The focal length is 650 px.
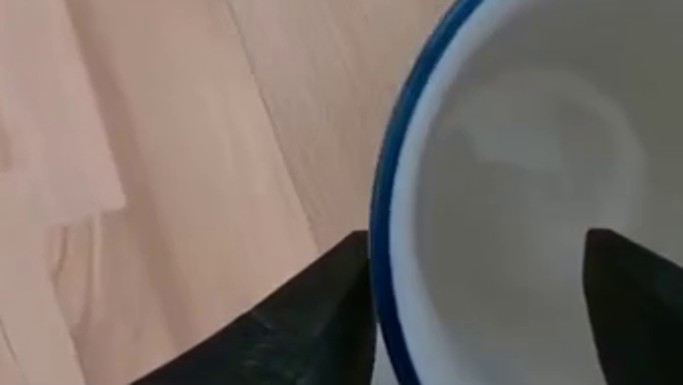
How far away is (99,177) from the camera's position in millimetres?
335

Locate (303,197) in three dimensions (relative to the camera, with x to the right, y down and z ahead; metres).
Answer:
(-0.010, 0.001, 0.182)

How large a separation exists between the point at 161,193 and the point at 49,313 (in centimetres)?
7.9

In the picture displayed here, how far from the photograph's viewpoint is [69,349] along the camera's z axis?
1.124 ft

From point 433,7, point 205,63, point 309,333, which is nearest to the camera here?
point 309,333

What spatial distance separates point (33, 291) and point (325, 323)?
1.003 ft

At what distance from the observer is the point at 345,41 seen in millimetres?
178

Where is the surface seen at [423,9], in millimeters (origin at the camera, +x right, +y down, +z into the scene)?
(23, -51, 176)

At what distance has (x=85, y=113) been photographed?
0.332 meters

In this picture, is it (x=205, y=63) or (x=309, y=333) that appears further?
(x=205, y=63)

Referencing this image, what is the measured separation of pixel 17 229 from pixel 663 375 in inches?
12.86

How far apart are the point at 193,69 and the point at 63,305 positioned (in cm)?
13.1

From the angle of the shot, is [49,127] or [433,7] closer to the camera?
[433,7]

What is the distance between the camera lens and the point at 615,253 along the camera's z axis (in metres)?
0.092

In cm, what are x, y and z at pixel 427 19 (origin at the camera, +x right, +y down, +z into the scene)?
(2.4, -4.8, 17.6)

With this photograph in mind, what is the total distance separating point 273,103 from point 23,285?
22.0cm

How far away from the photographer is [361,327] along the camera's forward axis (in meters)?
0.089

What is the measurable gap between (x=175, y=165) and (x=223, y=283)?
63 mm

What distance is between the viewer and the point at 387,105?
179mm

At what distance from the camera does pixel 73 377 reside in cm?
34.4

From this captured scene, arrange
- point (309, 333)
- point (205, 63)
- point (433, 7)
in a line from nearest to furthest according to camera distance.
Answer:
point (309, 333)
point (433, 7)
point (205, 63)

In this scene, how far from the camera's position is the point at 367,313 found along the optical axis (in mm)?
92

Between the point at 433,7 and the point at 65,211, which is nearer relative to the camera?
the point at 433,7
